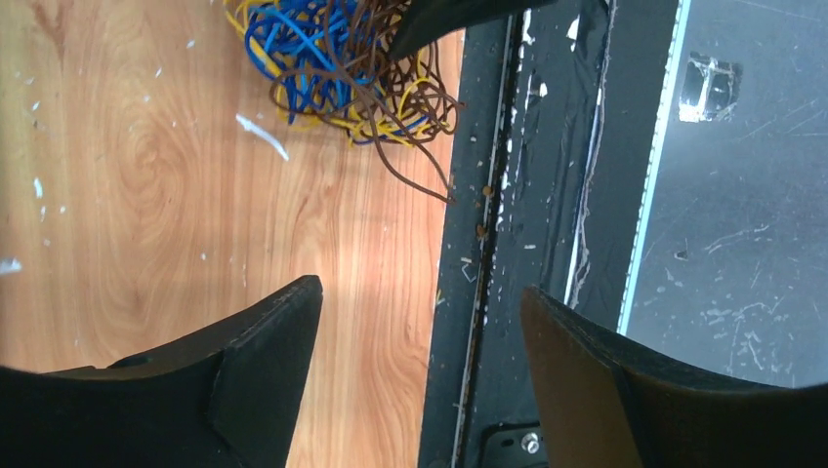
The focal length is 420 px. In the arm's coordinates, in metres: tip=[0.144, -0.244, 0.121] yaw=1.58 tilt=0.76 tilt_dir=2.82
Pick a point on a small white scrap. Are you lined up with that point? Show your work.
Small white scrap: at (248, 126)
Where the gripper would land, going straight down: (366, 238)
Offset right in the image ≈ -0.064 m
Offset up in the image ≈ 0.064 m
Image right, in the arm's axes = (cos(yaw), sin(yaw)) = (cos(1.58), sin(1.58)) = (-0.009, 1.000)
Image up, in the arm's axes = (-sin(yaw), cos(yaw)) = (-1.000, -0.009)
Move = offset right × image right + offset up × image up = -0.064 × (-0.009, 1.000) + 0.064 × (-1.000, -0.009) = (-0.063, -0.065) m
Goal = tip + move = (0.144, -0.244) + (-0.063, -0.065) = (0.081, -0.309) m
Length of the move = √((-0.063)² + (-0.065)²) = 0.091 m
Lined up (within 0.02 m)? 0.091 ≥ 0.02, so no
